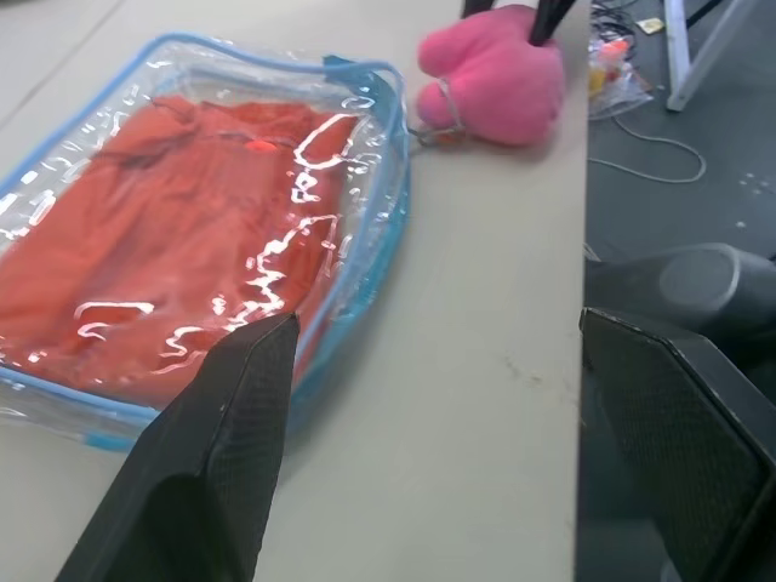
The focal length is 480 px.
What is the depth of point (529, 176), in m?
0.287
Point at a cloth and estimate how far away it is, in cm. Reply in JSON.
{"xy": [195, 230], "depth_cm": 23.3}
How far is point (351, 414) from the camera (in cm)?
21.3
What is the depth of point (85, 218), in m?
0.234
